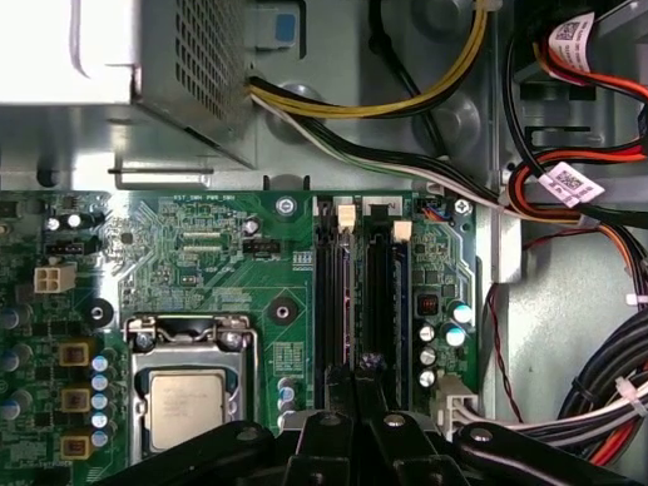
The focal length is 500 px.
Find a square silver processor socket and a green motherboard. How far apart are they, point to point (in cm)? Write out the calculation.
Square silver processor socket: at (186, 398), depth ~ 19.6 cm
Green motherboard: at (88, 316), depth ~ 20.1 cm
Offset across the image ~ 5.2 cm
Depth offset = 20.1 - 19.6 = 0.5 cm
Distance = sqrt(offset across the image**2 + depth offset**2) = sqrt(5.2**2 + 0.5**2) = 5.2 cm
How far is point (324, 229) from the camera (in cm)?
20.1
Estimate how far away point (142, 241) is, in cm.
20.3
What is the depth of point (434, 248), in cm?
20.7
